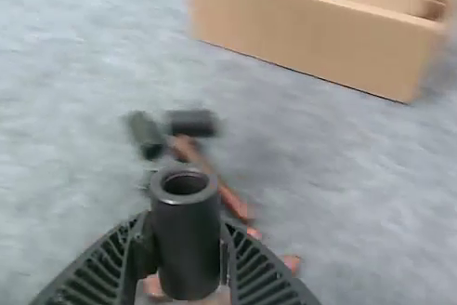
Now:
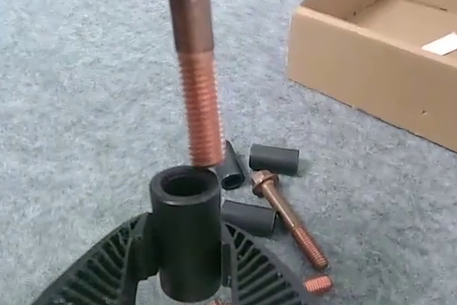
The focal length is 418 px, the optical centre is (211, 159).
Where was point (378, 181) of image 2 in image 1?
[293, 129]
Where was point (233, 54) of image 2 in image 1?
[138, 21]
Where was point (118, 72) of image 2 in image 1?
[19, 55]
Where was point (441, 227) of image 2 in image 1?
[354, 163]
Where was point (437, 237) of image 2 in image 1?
[351, 174]
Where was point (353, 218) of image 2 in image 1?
[273, 169]
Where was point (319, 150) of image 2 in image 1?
[234, 107]
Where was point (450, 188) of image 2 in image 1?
[358, 125]
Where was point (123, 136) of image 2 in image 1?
[36, 122]
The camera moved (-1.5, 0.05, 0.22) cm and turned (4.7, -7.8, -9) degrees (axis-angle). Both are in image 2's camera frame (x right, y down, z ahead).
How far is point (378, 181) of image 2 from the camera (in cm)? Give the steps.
Match in image 1: (293, 129)
Lens distortion: small
Corrected for the turn = (293, 129) rotated by (-4.7, 7.8, 9) degrees = (355, 181)
Parallax in x = 355 - 378 = -23 px
Pixels from centre = 355 - 211 = 144 px
Depth = (focal length * move right - pixels from centre * move ahead) / parallax = (418 * (-1.5) - 144 * 0.22) / (-23) = (-627 - 31.68) / (-23) = -658.68 / (-23) = 28.6 cm
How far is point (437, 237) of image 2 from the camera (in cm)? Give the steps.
Match in image 1: (351, 174)
Lens distortion: small
Corrected for the turn = (351, 174) rotated by (-4.7, 7.8, 9) degrees = (412, 238)
Parallax in x = 412 - 437 = -25 px
Pixels from centre = 412 - 211 = 201 px
Depth = (focal length * move right - pixels from centre * move ahead) / parallax = (418 * (-1.5) - 201 * 0.22) / (-25) = (-627 - 44.22) / (-25) = -671.22 / (-25) = 26.8 cm
